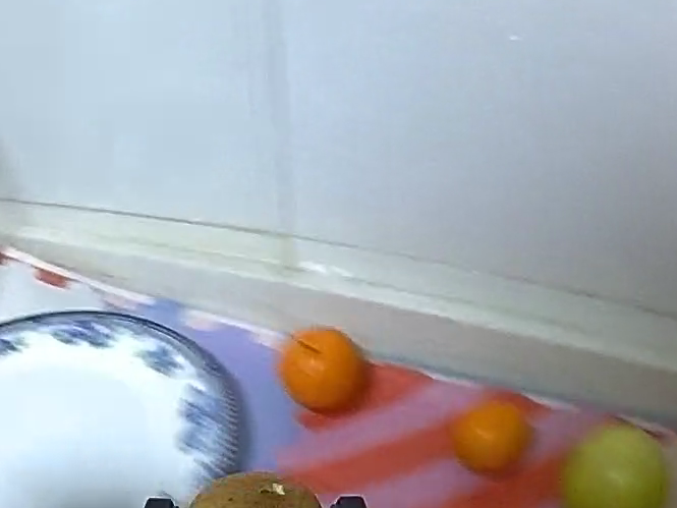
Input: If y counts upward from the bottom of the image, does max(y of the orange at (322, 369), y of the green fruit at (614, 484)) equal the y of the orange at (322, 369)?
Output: yes
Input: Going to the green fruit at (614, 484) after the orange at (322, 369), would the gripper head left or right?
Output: right
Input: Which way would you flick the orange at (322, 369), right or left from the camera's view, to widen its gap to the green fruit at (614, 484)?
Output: left
